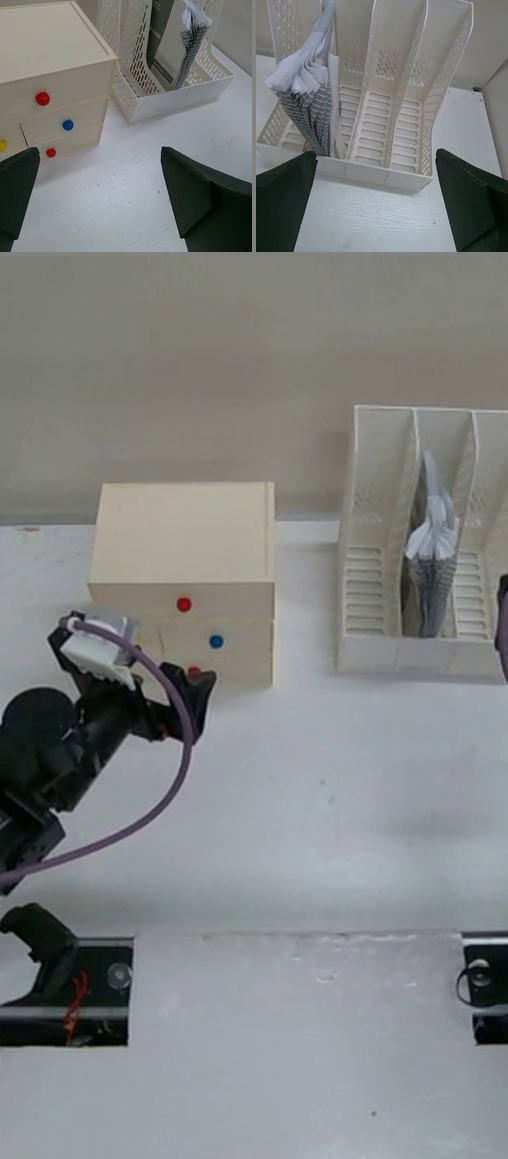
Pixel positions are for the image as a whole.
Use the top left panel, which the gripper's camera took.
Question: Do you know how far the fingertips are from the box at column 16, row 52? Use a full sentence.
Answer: From the fingertips, the distance to the box at column 16, row 52 comes to 20.1 centimeters.

